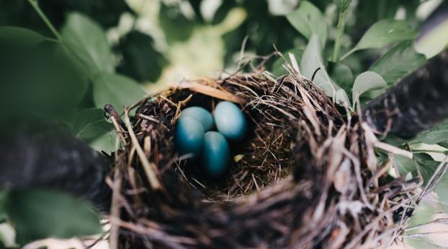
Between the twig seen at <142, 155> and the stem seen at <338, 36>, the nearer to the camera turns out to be the twig.
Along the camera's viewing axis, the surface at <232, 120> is 32.7 centimeters out.
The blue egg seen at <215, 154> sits 31.7 centimeters from the camera.
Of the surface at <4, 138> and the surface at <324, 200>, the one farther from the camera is the surface at <324, 200>.
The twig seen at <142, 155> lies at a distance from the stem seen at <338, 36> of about 14.3 centimeters.
